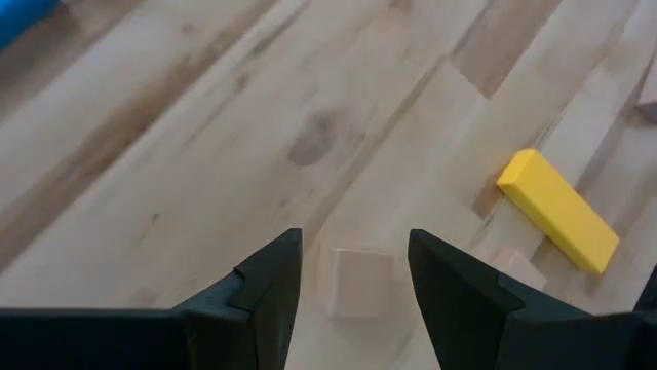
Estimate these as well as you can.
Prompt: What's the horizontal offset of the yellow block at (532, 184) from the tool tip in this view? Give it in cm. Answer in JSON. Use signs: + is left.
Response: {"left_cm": -11.2}

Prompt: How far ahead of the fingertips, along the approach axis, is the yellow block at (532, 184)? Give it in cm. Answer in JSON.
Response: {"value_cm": 9.3}

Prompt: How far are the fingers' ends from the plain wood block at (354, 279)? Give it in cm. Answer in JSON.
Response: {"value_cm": 7.9}

